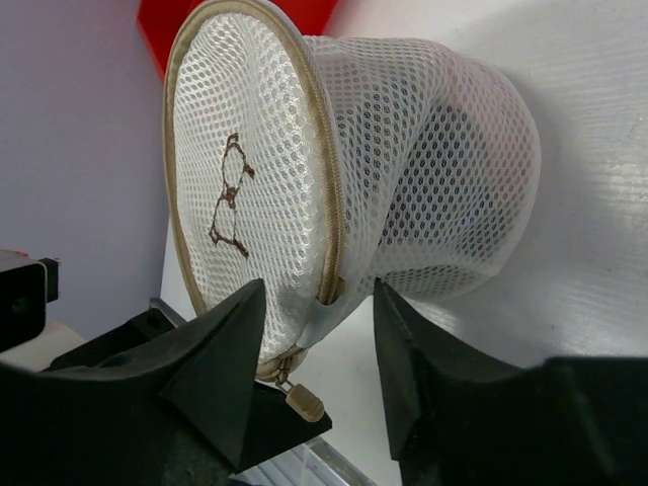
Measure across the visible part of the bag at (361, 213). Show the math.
Actual size ≈ 20.5 cm
Edges: (166, 166), (511, 250)
Size in pixels = √((511 − 166)² + (250 − 166)²) = 355 px
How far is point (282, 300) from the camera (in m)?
0.153
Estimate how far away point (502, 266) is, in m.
0.233
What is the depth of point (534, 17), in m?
0.235
